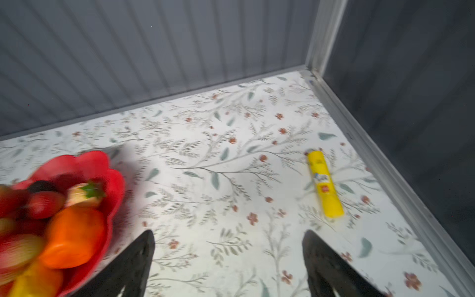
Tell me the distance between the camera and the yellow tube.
Along the camera's viewing axis, the yellow tube is 25.1 centimeters out.
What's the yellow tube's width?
To grasp the yellow tube, the gripper must open about 2.5 centimeters.
